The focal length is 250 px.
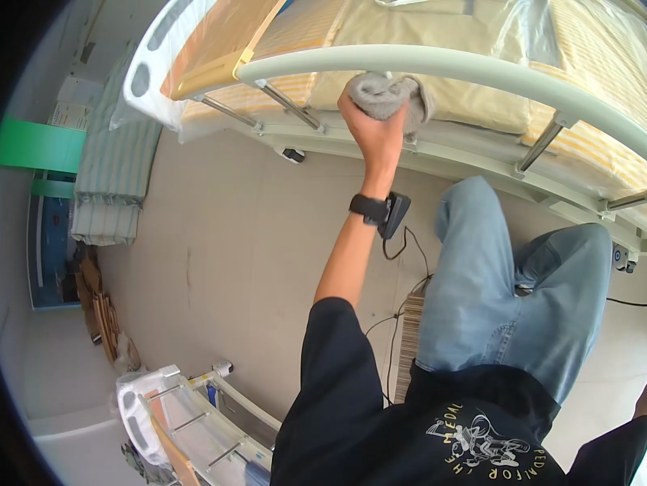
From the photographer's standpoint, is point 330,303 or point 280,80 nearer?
point 330,303

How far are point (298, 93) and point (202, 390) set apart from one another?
1505 mm

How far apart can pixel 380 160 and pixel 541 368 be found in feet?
1.472

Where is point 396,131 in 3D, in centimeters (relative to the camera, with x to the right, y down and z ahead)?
(9.1, -14.6, 29.0)

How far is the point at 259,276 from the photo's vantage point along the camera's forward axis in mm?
1353

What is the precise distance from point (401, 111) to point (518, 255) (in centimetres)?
71.7

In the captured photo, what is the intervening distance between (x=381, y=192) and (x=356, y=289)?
0.137 m

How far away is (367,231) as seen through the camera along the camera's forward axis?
1.071 ft

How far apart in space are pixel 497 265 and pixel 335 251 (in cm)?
28.7

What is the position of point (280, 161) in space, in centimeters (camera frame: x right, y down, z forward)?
(-22.8, -41.5, 122.1)

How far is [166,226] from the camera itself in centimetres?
190.4

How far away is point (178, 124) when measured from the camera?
87.8 cm

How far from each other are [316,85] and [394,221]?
0.386 meters

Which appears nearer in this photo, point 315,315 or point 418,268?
point 315,315

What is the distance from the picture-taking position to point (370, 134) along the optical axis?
295 millimetres

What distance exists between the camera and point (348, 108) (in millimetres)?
301

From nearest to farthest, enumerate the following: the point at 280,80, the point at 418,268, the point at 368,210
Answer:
the point at 368,210 → the point at 280,80 → the point at 418,268

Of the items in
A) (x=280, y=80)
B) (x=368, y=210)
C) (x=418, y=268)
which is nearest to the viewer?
(x=368, y=210)

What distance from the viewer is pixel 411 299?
536mm

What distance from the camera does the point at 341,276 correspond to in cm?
32.6

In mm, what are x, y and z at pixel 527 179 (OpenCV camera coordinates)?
(457, -151, 409)

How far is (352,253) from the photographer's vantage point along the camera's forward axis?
0.324m
